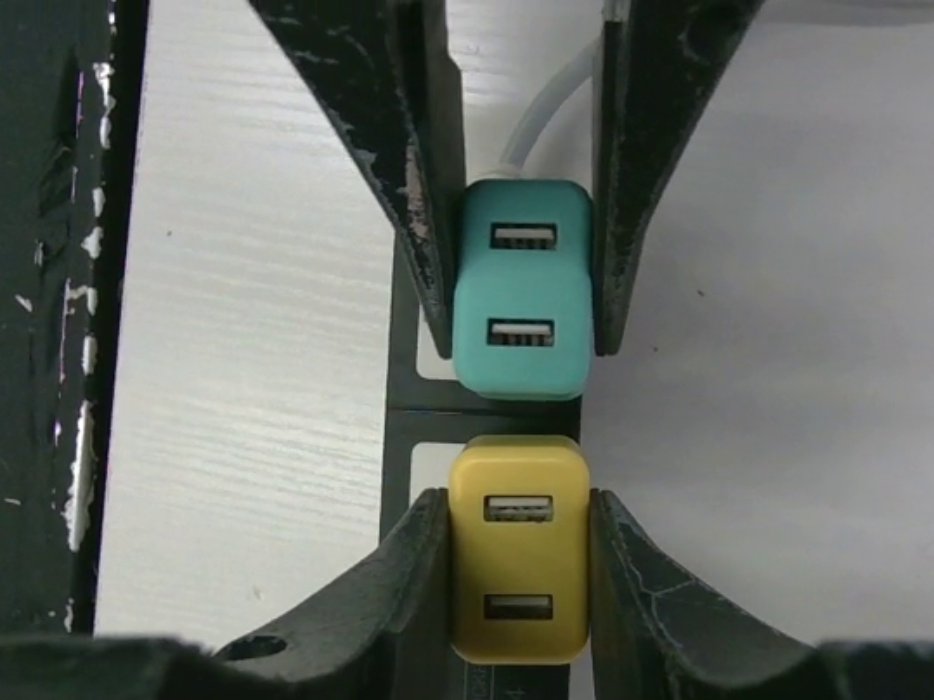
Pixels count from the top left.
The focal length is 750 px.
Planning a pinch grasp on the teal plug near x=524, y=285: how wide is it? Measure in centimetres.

2.5

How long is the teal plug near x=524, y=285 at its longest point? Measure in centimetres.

4.1

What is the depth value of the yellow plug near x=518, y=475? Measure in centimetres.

13.3

